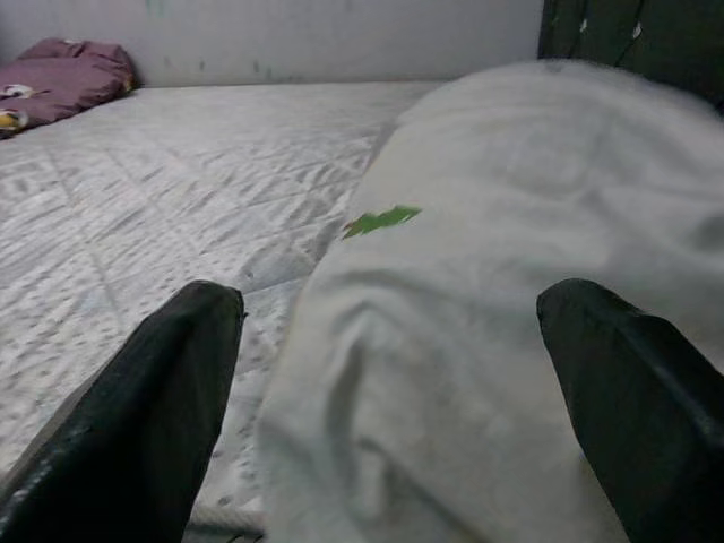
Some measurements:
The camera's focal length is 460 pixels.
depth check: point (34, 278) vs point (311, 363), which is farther Point (34, 278).
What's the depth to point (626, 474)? 7.3 centimeters.
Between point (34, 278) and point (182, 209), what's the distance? 19.0 centimeters.
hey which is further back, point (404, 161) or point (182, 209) Point (182, 209).
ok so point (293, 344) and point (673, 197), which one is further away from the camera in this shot Point (293, 344).
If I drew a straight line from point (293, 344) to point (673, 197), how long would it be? 18.5 centimeters.
